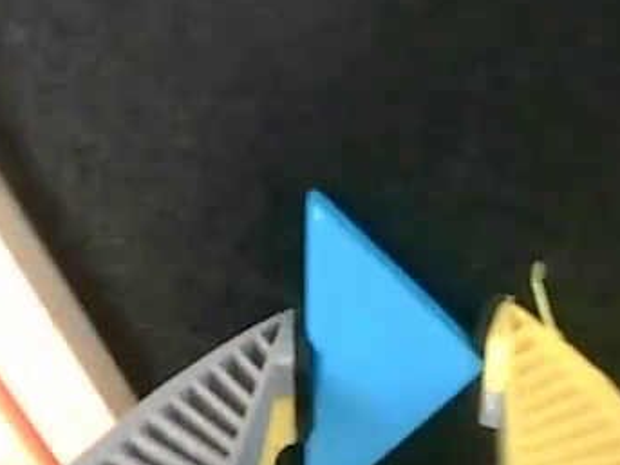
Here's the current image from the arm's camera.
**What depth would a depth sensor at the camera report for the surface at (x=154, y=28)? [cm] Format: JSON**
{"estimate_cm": 9.9}

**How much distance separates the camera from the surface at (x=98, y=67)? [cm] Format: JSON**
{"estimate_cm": 10.1}

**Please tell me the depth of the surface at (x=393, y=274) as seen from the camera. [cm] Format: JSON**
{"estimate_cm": 10.7}

